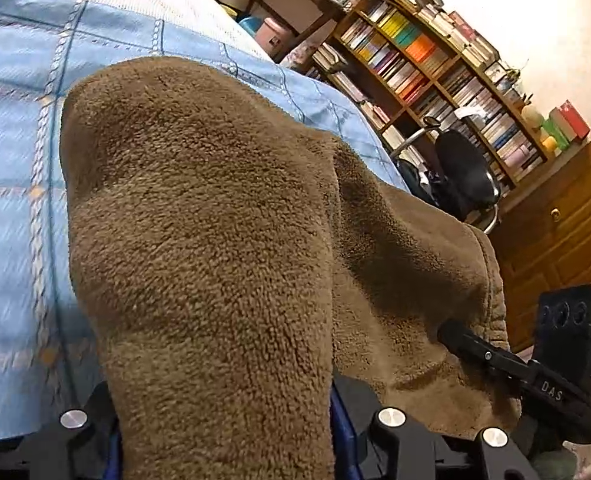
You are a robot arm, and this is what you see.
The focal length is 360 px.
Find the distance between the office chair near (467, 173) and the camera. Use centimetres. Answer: Roughly 164.4 centimetres.
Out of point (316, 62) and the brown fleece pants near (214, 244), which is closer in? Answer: The brown fleece pants near (214, 244).
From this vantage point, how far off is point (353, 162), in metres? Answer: Roughly 0.169 metres.
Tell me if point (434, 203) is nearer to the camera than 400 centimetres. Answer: Yes.
